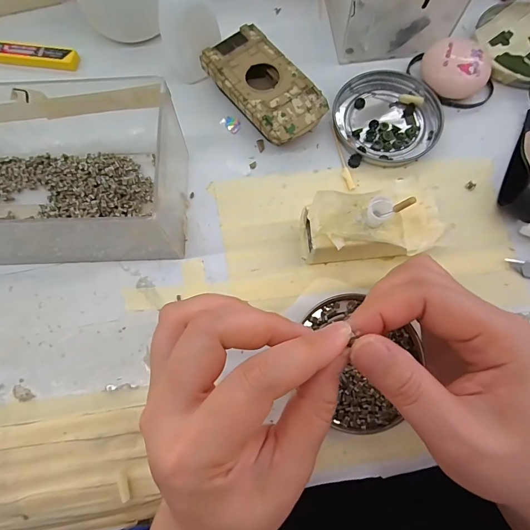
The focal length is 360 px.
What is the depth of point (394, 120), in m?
0.27
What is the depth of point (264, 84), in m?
0.26
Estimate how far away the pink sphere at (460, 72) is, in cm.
27.2
